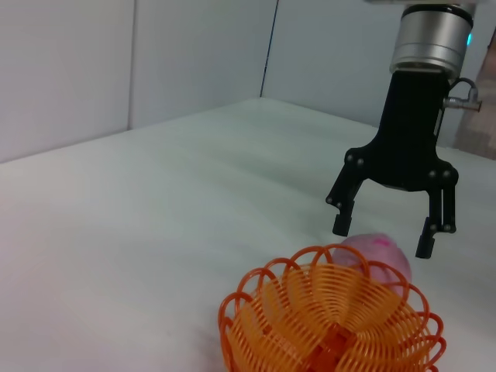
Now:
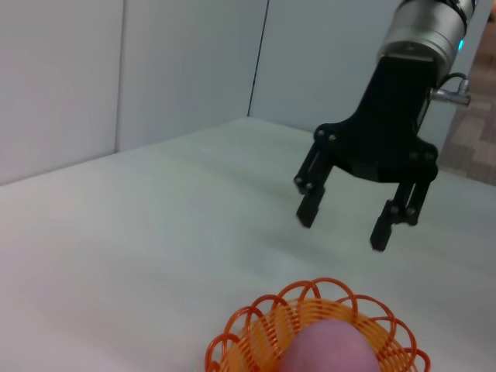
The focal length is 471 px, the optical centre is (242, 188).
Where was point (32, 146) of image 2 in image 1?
[47, 121]
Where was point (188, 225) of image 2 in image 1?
[201, 198]
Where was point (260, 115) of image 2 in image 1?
[273, 95]
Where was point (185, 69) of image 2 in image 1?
[197, 46]
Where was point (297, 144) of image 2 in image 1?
[310, 123]
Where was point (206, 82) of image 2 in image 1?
[218, 60]
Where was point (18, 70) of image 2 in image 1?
[32, 43]
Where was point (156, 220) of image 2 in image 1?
[169, 193]
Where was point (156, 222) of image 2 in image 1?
[169, 194]
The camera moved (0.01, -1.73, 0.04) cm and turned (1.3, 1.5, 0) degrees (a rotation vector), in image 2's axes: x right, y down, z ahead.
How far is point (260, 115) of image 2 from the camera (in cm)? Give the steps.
Match in image 1: (273, 95)
Lens distortion: small
Corrected for the turn = (273, 95) rotated by (-1.3, -1.5, 0) degrees = (261, 106)
Parallax in y = 106 − 115 = -9 px, too small to triangulate
Estimated depth ≈ 95.0 cm
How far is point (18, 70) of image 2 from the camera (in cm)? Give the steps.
Match in image 1: (32, 43)
Lens distortion: small
Corrected for the turn = (32, 43) rotated by (-1.3, -1.5, 0) degrees = (19, 53)
Parallax in y = 53 − 70 = -17 px
Pixels from centre = 53 − 188 = -135 px
Depth = (focal length × move down − pixels from centre × move ahead) / parallax = (471 × (-1.73) − (-135) × 0.04) / (-17) = (-814.83 − (-5.4)) / (-17) = -809.43 / (-17) = 47.6 cm
